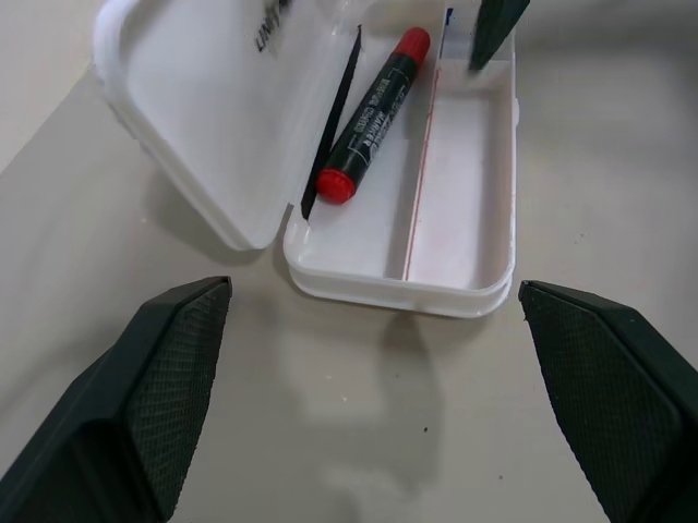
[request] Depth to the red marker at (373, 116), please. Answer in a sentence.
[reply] I'd estimate 21.4 cm.
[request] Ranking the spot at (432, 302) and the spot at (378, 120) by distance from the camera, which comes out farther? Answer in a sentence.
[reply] The spot at (378, 120) is the more distant one.
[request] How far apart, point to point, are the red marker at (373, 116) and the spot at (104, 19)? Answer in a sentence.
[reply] It's about 13.4 cm.
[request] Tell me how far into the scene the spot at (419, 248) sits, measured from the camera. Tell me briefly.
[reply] 19.7 cm, roughly.
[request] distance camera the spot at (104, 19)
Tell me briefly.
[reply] Roughly 10.0 cm.
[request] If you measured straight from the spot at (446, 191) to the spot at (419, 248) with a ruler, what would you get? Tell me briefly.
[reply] Estimated: 3.7 cm.
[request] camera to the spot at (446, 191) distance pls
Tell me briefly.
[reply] Maybe 21.2 cm.
